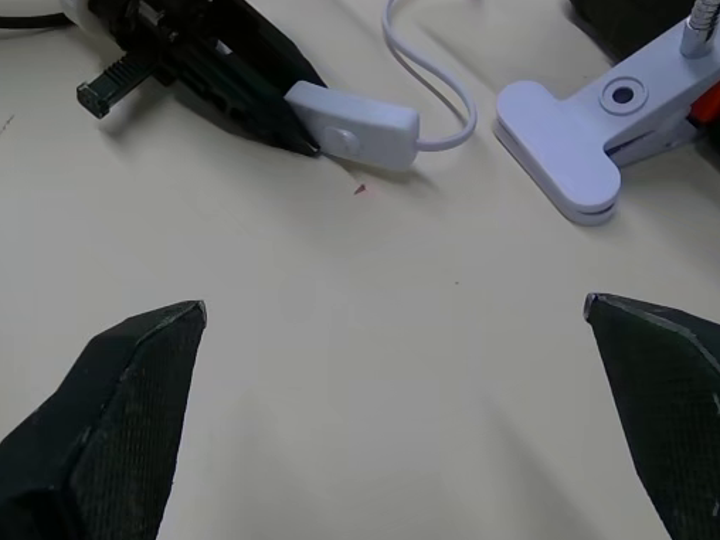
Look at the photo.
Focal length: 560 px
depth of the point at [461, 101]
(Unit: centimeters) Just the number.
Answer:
27.5
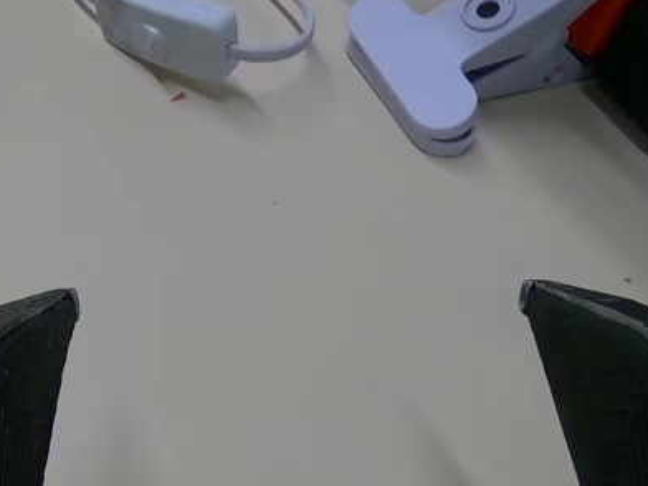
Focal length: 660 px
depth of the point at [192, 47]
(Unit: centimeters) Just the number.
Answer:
22.2
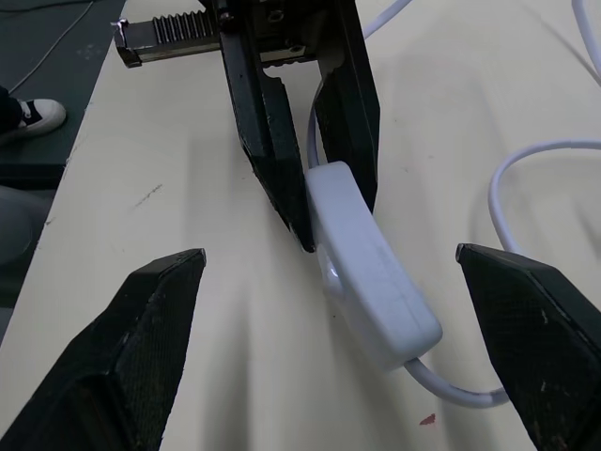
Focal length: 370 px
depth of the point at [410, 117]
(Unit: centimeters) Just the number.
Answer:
20.6
